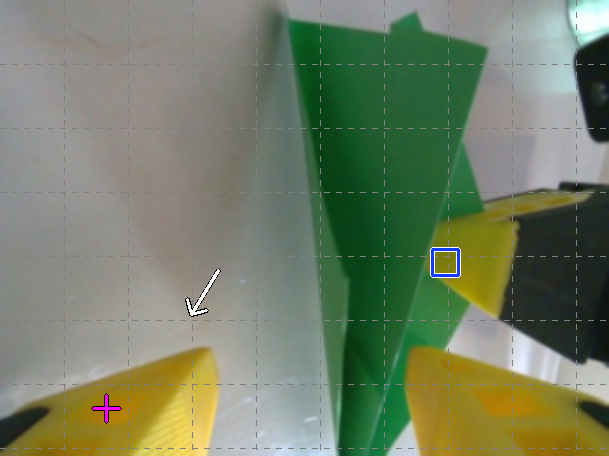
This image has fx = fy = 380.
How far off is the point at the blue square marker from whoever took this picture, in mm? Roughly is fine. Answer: Approx. 139 millimetres
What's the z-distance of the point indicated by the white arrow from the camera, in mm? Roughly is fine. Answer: Approx. 127 millimetres
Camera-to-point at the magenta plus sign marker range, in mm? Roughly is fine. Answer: Approx. 70 millimetres
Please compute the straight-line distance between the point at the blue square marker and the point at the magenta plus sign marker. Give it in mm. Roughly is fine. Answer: Approx. 115 millimetres
